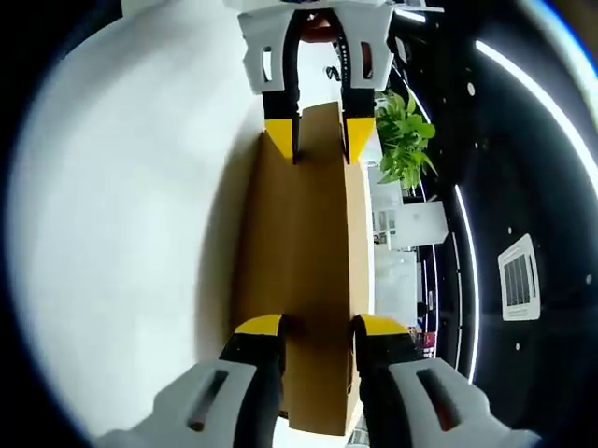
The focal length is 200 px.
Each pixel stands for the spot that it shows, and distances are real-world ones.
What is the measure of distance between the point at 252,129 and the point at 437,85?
4962mm

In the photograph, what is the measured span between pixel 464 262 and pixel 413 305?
3719mm

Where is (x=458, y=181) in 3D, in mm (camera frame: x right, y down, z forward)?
(3177, -978, 3342)

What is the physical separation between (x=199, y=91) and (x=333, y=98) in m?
0.659

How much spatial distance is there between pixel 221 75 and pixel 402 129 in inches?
22.07

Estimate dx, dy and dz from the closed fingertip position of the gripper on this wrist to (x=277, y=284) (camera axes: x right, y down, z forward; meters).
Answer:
(-0.036, -0.015, 0.003)

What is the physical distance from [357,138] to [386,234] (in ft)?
11.653

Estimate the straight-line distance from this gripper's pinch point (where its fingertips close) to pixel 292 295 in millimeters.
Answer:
27

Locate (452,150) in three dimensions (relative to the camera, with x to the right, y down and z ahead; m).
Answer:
(3.102, -1.676, 3.298)

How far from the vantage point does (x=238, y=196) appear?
186 millimetres

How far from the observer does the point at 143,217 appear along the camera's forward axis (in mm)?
95

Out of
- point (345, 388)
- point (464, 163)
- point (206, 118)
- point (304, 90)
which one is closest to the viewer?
point (345, 388)

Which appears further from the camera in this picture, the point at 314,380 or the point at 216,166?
the point at 216,166

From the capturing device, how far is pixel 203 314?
12.9cm

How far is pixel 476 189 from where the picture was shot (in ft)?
8.849

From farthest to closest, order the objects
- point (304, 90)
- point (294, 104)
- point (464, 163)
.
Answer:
point (464, 163) > point (304, 90) > point (294, 104)

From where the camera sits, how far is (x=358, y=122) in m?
0.127

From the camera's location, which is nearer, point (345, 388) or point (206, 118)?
point (345, 388)

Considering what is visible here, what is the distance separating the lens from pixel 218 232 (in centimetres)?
15.8

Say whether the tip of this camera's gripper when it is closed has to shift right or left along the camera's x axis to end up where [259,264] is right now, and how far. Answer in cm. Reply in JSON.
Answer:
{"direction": "left", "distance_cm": 5.2}

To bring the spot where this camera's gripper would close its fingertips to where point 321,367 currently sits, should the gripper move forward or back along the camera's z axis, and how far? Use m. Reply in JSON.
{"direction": "back", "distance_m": 0.032}

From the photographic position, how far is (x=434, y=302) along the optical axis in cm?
438.4

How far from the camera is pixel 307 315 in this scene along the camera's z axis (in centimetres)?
11.2

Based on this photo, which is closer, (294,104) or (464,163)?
(294,104)

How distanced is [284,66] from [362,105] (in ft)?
0.198

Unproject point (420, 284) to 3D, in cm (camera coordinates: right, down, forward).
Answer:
(312.8, 167.3, 488.3)

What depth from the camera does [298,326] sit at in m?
0.112
